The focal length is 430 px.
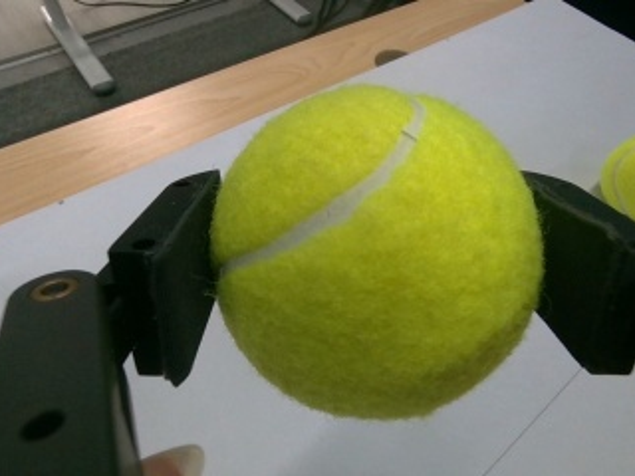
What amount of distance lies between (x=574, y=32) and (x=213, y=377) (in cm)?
54.2

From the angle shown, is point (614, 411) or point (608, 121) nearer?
point (614, 411)

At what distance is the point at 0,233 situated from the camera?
0.969ft

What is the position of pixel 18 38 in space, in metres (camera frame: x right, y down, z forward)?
(-1.064, -0.712, 1.582)

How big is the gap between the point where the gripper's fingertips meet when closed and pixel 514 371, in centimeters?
20.1

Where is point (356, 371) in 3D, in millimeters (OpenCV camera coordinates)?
(7, 24, 78)

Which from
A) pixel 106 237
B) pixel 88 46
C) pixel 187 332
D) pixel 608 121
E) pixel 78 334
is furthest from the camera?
pixel 88 46

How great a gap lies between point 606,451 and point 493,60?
37.6 centimetres

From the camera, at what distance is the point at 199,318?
0.09 meters

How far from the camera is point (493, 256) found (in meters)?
0.07

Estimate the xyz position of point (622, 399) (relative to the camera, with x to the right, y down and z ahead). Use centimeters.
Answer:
(18.2, 9.7, 24.6)

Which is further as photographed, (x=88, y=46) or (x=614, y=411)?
(x=88, y=46)

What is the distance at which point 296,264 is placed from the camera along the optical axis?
0.251ft

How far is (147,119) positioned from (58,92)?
1290mm

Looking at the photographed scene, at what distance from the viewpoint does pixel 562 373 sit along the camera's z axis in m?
0.25

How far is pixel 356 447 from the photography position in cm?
22.8

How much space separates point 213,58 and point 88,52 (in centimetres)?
41.0

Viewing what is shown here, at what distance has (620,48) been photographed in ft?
1.56

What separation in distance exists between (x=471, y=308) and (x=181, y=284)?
5.4cm

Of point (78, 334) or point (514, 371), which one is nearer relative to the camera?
point (78, 334)

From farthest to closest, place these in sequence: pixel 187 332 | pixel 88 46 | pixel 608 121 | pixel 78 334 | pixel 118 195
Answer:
pixel 88 46, pixel 608 121, pixel 118 195, pixel 187 332, pixel 78 334

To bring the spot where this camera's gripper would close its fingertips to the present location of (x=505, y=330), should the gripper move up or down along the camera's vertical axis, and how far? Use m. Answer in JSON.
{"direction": "down", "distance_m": 0.022}

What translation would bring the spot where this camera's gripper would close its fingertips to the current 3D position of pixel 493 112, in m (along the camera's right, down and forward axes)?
(0.155, -0.114, 0.288)

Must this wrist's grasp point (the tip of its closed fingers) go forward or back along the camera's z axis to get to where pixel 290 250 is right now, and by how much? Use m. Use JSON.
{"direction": "back", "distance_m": 0.030}

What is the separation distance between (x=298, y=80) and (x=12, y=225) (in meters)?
0.28

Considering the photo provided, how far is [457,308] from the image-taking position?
73 millimetres

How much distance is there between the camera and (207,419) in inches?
9.22
